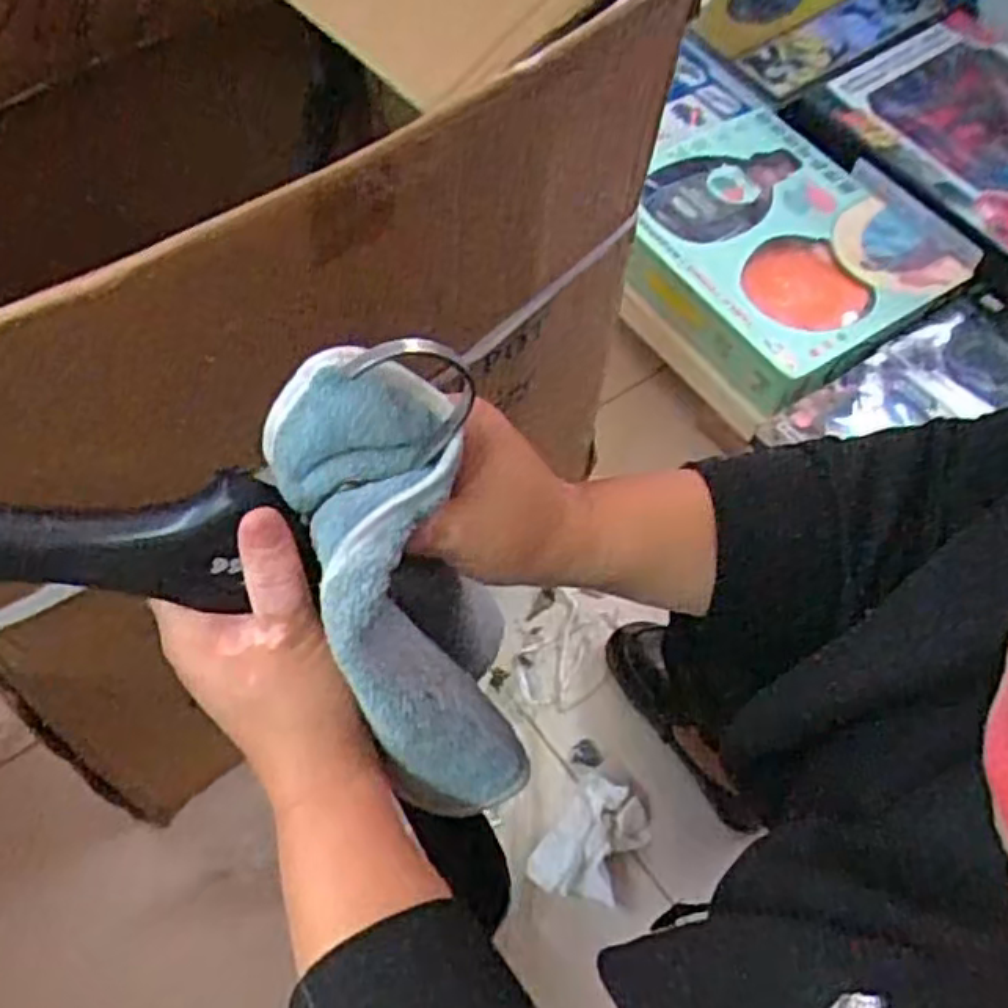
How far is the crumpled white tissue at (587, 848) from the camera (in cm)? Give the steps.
Endpoints: (621, 784), (564, 896)
Physical span ~ 11.7 cm
Span in the image = sqrt((621 - 564)**2 + (896 - 784)**2) = 126 px
Focal length ~ 940 px
Depth = focal length * physical span / span in the image = 940 * 11.7 / 126 = 87.3 cm
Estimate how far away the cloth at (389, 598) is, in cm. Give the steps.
Endpoints: (333, 346), (473, 815)
Physical span ~ 20.1 cm
Span in the image = sqrt((473 - 333)**2 + (815 - 346)**2) = 489 px
Depth = focal length * physical span / span in the image = 940 * 20.1 / 489 = 38.6 cm
